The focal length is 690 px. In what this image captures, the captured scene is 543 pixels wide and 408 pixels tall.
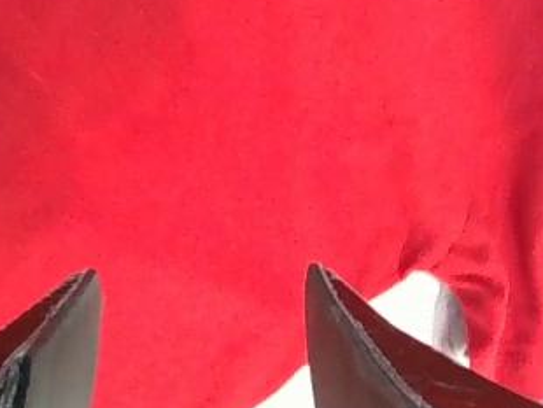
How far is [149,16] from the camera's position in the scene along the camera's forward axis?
0.204m

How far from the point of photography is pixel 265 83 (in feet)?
0.761

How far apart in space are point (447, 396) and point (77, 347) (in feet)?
0.213

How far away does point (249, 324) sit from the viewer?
0.268m

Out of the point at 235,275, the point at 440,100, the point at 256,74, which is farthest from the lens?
the point at 440,100

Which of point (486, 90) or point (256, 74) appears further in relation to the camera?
point (486, 90)

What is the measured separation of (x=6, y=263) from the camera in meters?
0.200

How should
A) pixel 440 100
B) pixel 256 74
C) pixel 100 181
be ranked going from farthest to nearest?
pixel 440 100 → pixel 256 74 → pixel 100 181

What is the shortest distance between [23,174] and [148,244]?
5.0 cm

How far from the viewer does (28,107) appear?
0.190 metres

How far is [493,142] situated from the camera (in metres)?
0.314

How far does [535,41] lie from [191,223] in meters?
0.175

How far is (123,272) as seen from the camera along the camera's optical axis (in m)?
0.225

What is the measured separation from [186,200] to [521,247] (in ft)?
0.607

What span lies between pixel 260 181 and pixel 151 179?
1.70 inches

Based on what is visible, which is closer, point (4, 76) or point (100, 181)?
point (4, 76)

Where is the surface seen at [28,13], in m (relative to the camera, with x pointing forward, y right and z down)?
(0.184, -0.067, -0.053)

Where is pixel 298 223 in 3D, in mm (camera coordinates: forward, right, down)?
(262, 10, 7)

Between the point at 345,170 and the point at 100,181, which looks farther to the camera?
the point at 345,170

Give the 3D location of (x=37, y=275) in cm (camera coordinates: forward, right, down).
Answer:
(20.9, -7.3, 2.2)

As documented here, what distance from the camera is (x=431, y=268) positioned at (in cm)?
32.1

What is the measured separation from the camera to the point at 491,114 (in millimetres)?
306

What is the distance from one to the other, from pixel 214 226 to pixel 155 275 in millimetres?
27
